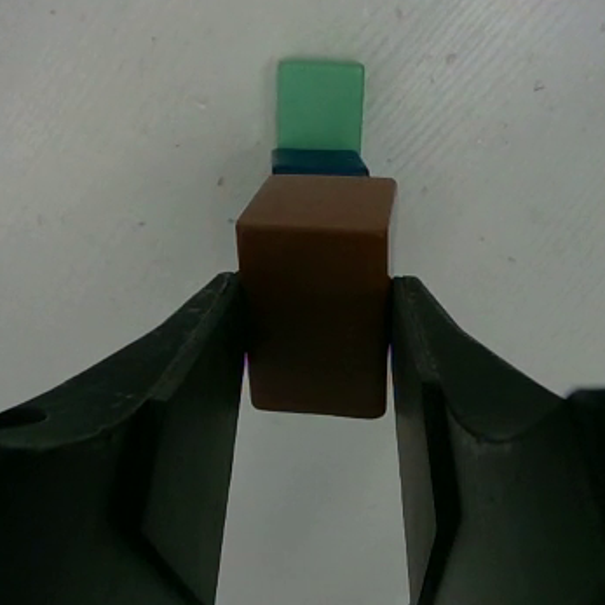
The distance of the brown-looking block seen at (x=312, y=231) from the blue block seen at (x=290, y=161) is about 102 mm.
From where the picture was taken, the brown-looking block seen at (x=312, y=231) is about 133 mm away.
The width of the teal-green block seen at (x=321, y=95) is 29 mm.
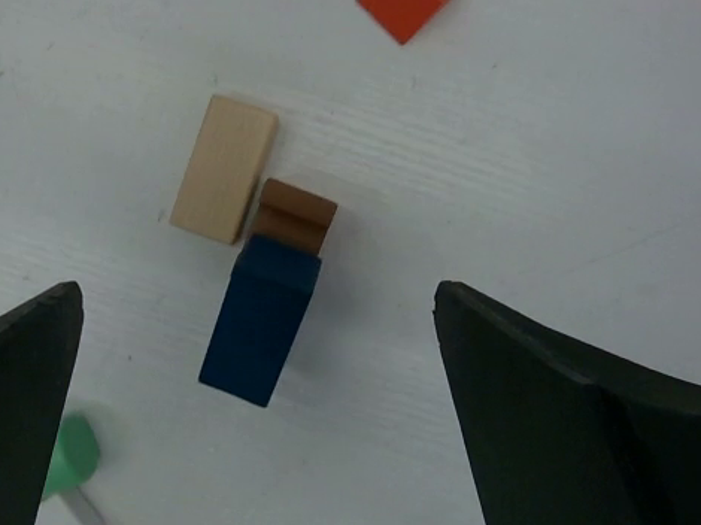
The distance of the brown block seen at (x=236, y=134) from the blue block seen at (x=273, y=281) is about 68 mm.
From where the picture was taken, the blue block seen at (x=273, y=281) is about 208 mm away.
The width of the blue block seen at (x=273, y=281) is 29 mm.
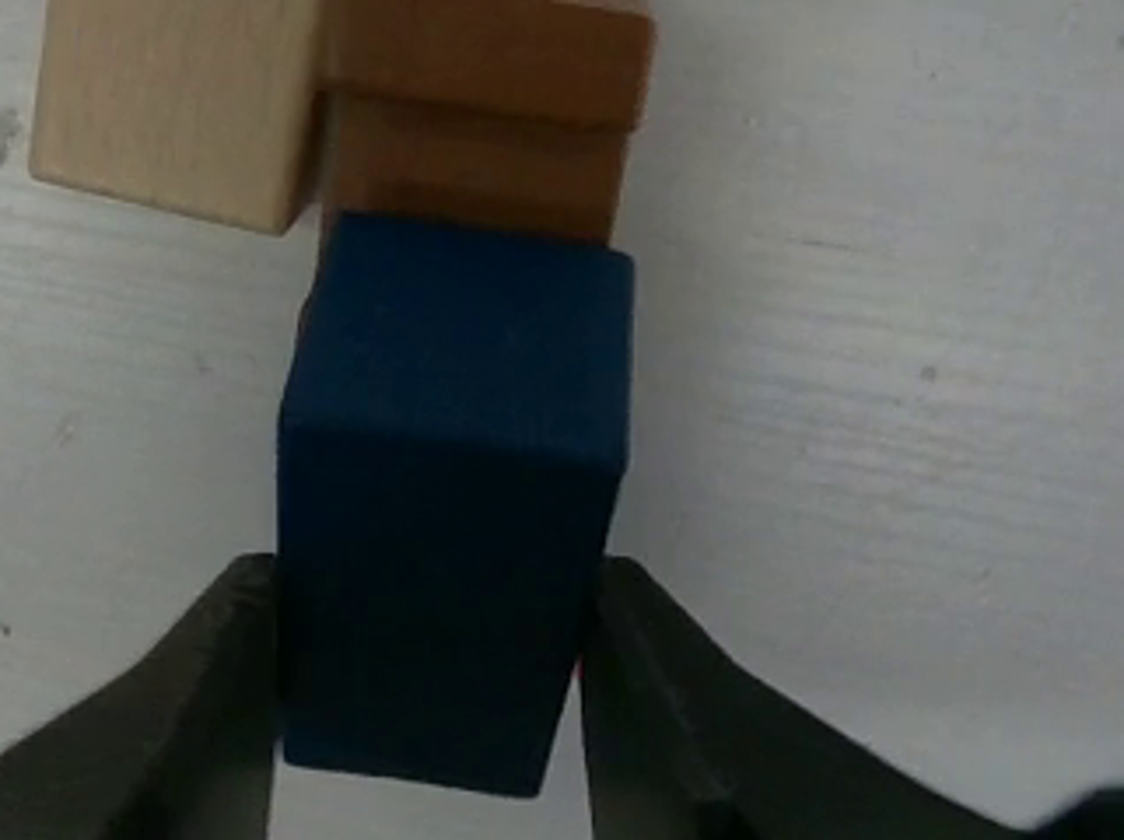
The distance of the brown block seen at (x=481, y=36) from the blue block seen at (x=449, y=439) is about 39 mm.
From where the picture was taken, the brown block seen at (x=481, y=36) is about 130 mm away.
